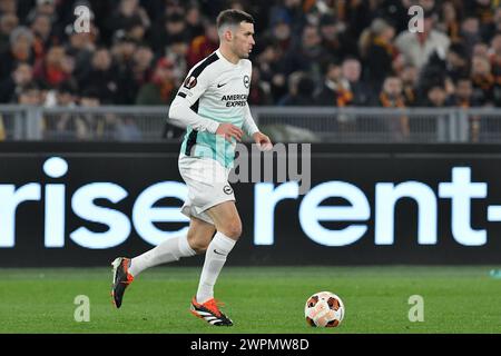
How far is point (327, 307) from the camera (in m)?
10.84
